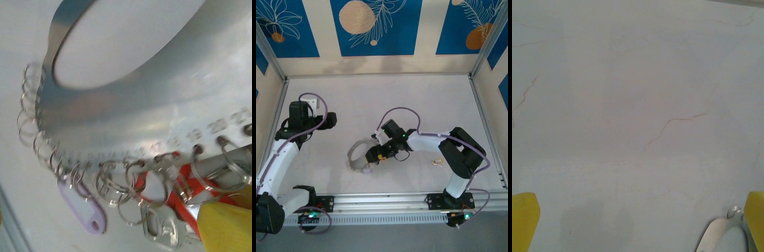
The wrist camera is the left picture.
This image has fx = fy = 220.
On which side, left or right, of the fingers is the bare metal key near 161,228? right
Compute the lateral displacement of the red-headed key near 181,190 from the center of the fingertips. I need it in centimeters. right by 3.9 cm
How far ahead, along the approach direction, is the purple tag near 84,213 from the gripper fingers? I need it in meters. 0.043 m
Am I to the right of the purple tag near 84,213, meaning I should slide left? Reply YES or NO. YES
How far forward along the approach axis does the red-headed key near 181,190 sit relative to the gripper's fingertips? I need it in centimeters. 1.0 cm
